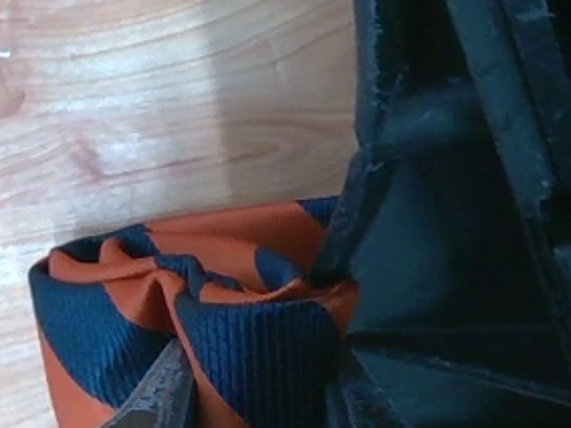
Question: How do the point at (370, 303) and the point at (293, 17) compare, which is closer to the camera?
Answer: point at (370, 303)

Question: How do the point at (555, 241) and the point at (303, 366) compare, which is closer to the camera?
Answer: point at (555, 241)

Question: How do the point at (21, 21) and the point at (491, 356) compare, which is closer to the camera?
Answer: point at (491, 356)

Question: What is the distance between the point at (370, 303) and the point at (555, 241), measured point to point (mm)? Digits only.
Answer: 49

